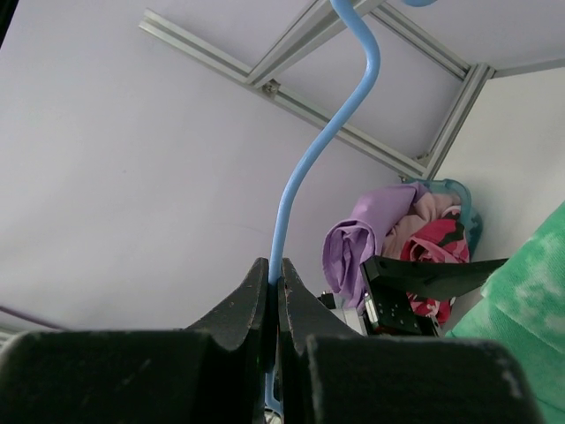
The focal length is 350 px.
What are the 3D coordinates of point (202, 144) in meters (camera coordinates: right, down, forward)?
(-0.172, -0.152, 0.747)

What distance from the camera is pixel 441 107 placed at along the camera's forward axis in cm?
85.7

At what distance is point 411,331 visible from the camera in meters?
0.281

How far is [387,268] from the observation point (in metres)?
0.293

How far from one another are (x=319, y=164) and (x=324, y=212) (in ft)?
0.389

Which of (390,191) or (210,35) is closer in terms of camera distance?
(390,191)

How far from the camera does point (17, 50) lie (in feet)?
2.068

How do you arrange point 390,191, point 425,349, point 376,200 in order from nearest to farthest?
point 425,349 → point 376,200 → point 390,191

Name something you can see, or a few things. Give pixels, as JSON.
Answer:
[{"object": "hanger", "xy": [284, 208]}]

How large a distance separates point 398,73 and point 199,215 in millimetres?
572

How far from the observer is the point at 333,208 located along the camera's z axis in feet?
2.795

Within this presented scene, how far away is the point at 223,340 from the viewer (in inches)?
2.52

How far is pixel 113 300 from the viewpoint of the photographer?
786 millimetres

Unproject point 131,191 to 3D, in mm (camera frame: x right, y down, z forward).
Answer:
(-323, -51, 739)

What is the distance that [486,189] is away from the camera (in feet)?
2.193

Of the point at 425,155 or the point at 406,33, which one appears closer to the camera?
the point at 406,33

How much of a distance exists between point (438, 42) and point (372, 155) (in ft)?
0.994

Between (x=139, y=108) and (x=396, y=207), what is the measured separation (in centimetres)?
53.9
